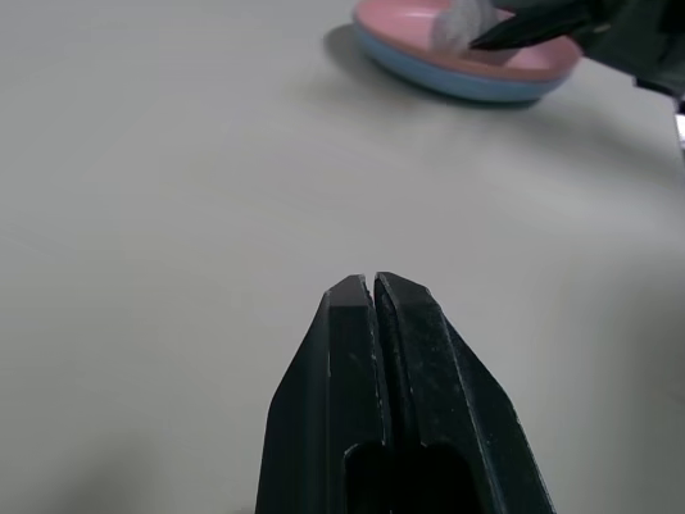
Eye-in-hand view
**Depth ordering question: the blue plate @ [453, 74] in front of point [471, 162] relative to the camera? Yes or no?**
no

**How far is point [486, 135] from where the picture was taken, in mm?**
Estimated at 335 millimeters.

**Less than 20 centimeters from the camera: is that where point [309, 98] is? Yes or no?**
no

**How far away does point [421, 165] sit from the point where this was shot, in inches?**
Somewhere near 11.4 inches.

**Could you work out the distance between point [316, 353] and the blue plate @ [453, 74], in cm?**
Roughly 33.1 centimeters in a straight line.

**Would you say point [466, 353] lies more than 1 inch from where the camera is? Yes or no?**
yes

